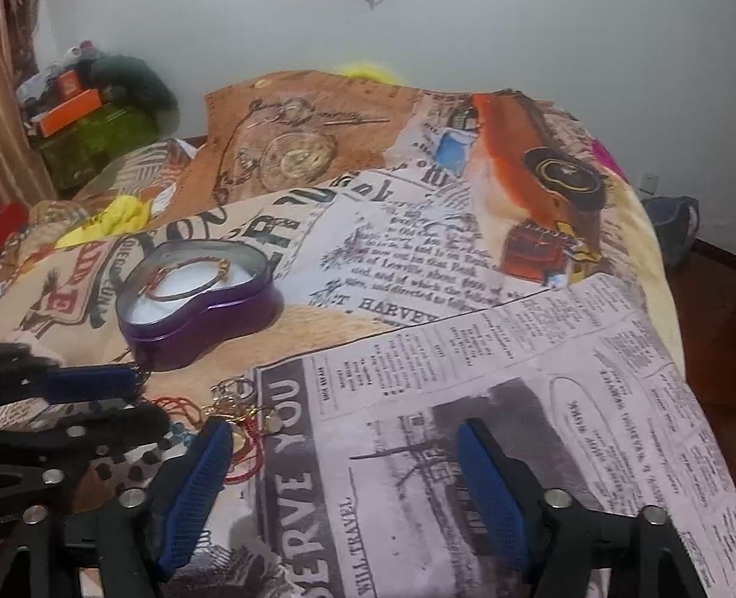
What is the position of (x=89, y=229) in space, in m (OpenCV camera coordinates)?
(-0.461, -0.129, 0.480)

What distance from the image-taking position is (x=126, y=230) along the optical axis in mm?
528

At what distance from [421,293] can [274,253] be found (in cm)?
11.8

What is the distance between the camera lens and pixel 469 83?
116.6 cm

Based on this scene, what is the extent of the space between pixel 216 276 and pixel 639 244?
54.2 cm

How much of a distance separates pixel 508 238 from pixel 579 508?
0.780 ft

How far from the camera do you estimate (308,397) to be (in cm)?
17.9

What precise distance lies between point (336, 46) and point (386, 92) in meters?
0.722

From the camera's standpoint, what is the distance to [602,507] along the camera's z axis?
0.116 meters

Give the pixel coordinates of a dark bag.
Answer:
[672, 229]

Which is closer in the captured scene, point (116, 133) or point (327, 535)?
point (327, 535)

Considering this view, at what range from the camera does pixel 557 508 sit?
6.6 centimetres

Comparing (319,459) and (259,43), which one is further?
(259,43)

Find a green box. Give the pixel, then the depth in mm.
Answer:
(96, 133), 1121 mm

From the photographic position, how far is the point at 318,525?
12.1 cm

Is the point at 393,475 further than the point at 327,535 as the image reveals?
Yes

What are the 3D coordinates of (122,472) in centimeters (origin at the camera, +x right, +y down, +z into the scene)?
(-11.4, 7.9, 13.0)

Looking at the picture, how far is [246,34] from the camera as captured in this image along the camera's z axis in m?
1.144

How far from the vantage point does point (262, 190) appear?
0.527 m
